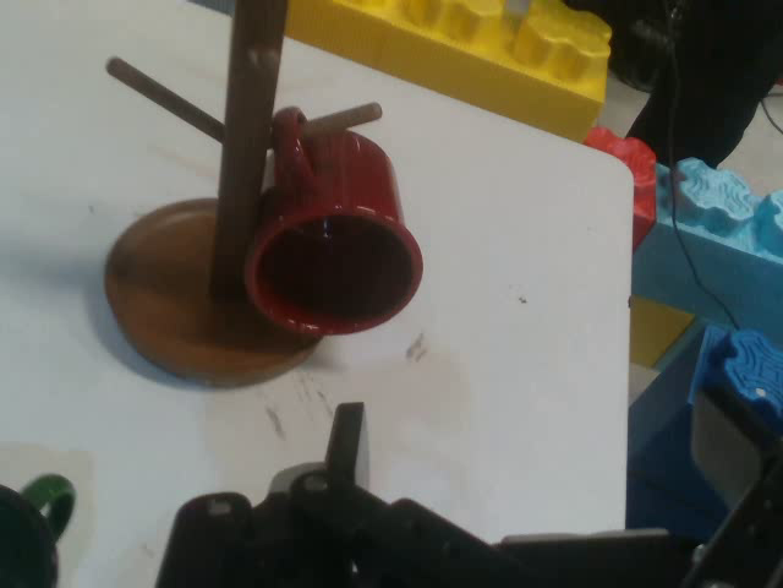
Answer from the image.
| the red mug at pixel x=335, y=263 length estimate | 11.9cm. |
| dist the red mug at pixel x=335, y=263 to the green mug at pixel x=33, y=513 | 24.0cm. |
| the red mug at pixel x=335, y=263 grasp width | 8.4cm. |
